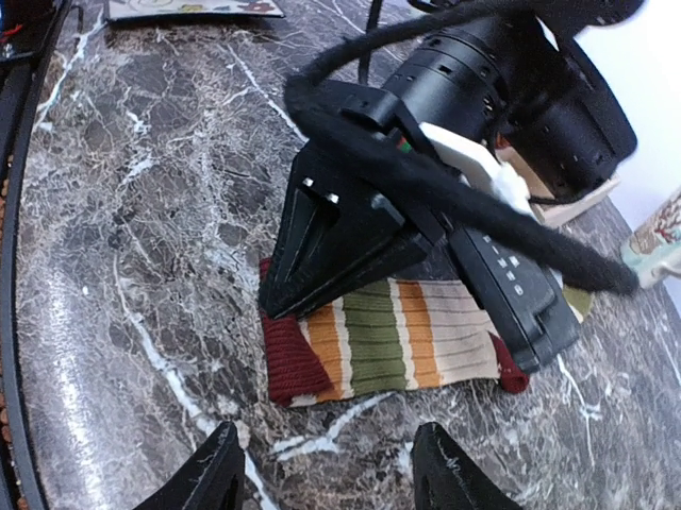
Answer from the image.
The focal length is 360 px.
please estimate depth for the point at (502, 189)
(in cm) Roughly is fine. Reply in plain English.
=> Looks like 11 centimetres.
Relative to the camera, is the point at (403, 327) nearer than the point at (335, 22)?
=> Yes.
Estimate how far from the lens the point at (407, 230) is. (in cm) Roughly is fine. Reply in plain English.
=> Looks like 15 centimetres.
Which of the point at (579, 235) and the point at (181, 363) is at the front, depth-wise? Reply in plain English.
=> The point at (181, 363) is closer.
Camera-to-point at (176, 404) range (cm)? Roughly is fine. Reply in plain English.
=> 15 centimetres or so.
What's the straight distance from the point at (176, 404) over to the point at (502, 189) (cm)? Roughly is fine. Reply in plain English.
=> About 16 centimetres, straight-line.
